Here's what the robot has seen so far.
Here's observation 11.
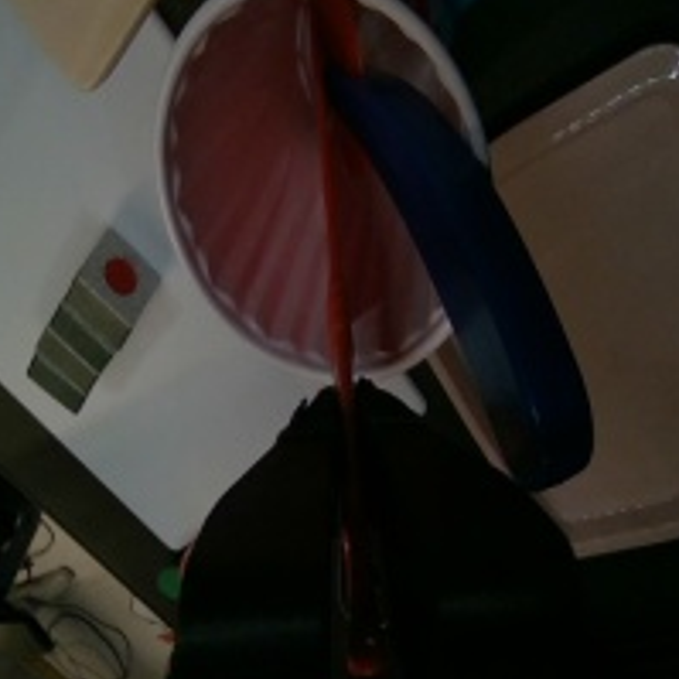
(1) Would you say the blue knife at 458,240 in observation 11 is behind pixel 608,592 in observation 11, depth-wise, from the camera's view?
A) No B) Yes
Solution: A)
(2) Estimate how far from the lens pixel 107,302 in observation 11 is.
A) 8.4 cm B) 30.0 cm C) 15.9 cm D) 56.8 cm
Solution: B)
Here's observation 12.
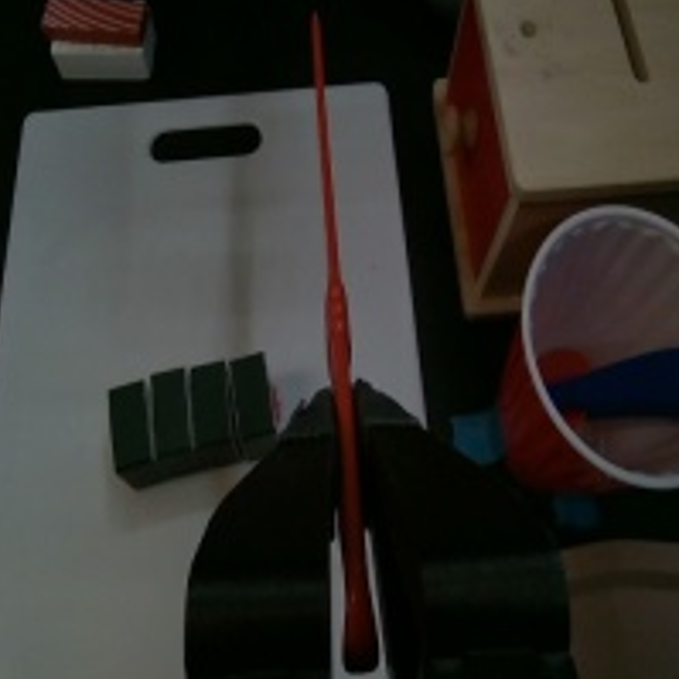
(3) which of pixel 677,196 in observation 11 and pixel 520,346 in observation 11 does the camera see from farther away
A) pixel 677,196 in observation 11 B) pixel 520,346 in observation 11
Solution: A)
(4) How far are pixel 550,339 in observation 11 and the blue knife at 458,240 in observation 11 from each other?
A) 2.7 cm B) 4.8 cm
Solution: A)
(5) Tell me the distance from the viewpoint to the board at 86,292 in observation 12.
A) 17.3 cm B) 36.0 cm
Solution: B)
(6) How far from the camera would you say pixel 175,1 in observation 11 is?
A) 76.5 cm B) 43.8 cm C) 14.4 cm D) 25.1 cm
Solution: D)
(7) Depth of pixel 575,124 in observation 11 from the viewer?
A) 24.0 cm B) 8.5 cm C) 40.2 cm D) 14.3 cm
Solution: A)
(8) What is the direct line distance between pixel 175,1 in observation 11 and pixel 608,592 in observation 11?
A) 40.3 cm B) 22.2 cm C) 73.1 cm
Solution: A)
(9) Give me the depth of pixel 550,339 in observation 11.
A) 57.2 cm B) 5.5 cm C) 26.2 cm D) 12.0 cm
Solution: D)
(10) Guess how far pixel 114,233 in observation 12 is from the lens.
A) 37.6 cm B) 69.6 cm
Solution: A)
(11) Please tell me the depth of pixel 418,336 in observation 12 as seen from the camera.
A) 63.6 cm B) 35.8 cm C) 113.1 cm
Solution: B)
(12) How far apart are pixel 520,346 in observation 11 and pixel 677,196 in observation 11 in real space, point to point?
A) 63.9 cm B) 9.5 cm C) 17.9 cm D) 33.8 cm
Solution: C)
